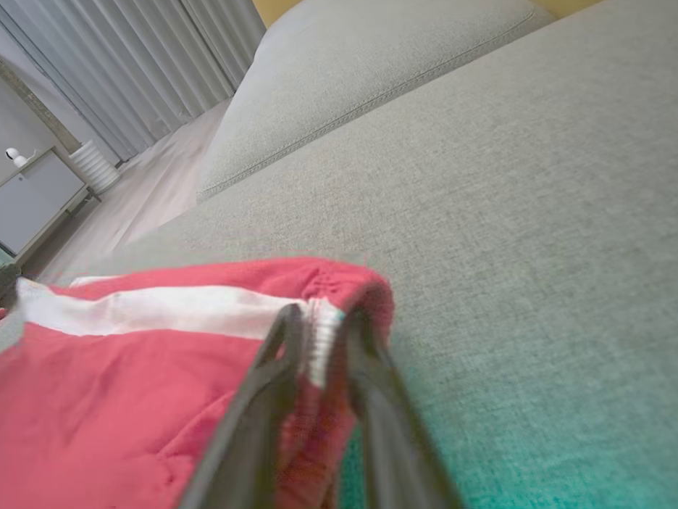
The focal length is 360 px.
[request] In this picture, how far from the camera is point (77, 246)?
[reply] 2081mm.
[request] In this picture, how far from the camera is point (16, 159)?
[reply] 2350mm.
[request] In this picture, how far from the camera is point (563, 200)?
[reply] 135mm.
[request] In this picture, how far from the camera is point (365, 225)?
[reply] 173mm.
